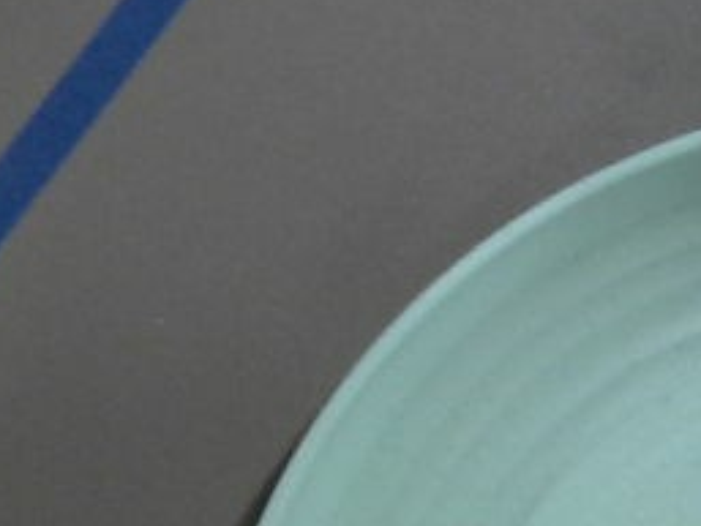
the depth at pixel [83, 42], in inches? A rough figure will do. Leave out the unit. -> 10
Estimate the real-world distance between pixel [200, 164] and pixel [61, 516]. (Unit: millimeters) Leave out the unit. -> 71
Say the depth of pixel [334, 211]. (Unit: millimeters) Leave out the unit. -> 243
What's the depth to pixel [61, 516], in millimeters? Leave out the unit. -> 241
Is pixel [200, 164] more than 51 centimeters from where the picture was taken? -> no
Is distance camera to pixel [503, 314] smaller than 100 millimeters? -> no
